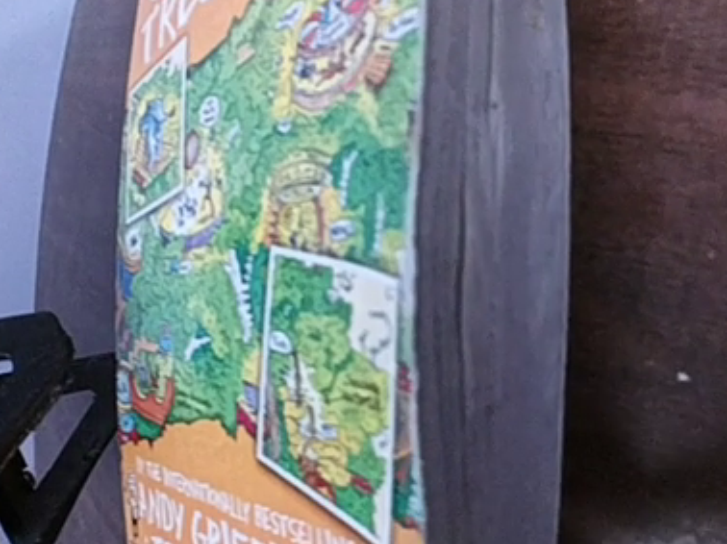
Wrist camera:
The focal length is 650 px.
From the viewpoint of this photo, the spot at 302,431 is 0.098 m away.
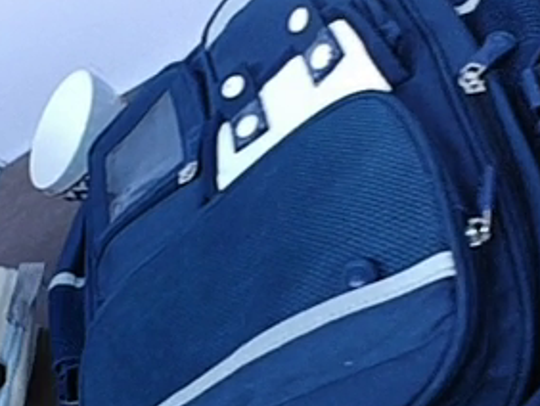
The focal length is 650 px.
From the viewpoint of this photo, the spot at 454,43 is 0.308 m away.
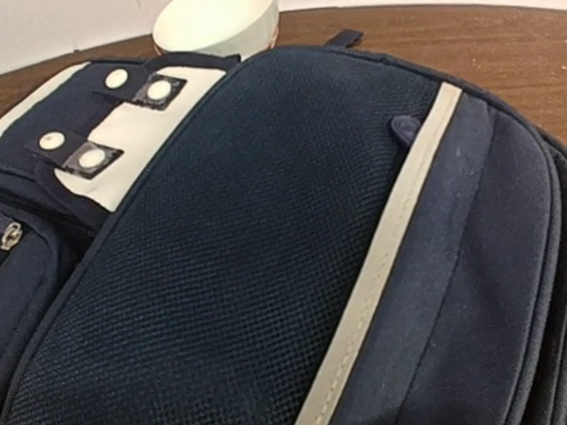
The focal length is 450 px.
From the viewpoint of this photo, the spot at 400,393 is 0.118 m away.
